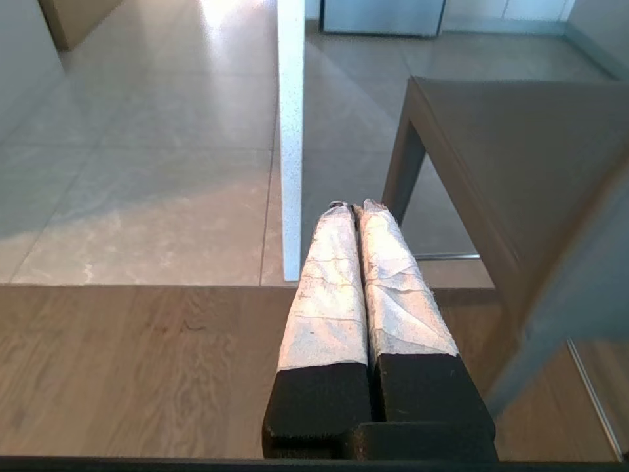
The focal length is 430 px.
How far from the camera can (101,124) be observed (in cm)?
154.4

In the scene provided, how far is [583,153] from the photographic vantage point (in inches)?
19.14

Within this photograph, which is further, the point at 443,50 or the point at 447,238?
the point at 443,50

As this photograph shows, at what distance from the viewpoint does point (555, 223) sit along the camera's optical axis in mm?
401

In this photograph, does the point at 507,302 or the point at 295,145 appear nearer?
the point at 507,302

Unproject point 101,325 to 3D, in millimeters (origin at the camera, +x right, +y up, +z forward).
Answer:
(-472, -199, 941)

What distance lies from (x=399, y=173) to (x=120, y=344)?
2.242 feet

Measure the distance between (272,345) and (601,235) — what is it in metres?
0.76

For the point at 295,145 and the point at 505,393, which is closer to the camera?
the point at 505,393

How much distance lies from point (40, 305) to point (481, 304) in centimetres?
103.6

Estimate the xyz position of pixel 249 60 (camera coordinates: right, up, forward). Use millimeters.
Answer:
(-302, 815, 1986)

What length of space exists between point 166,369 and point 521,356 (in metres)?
0.72

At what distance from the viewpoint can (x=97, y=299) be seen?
3.239 feet

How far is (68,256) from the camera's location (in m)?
1.07

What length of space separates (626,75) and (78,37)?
99.70 inches

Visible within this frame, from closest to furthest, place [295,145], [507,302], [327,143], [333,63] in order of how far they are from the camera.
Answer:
[507,302], [295,145], [327,143], [333,63]

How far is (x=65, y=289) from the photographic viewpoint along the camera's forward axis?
3.284ft

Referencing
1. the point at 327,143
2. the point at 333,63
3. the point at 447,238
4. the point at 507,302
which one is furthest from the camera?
the point at 333,63

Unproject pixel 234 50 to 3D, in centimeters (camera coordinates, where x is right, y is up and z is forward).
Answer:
(-38.4, 89.5, 206.5)

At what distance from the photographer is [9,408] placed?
0.81 m

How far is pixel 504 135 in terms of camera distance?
50.7 cm

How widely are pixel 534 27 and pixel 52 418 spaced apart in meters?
2.74

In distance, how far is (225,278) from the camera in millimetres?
1056
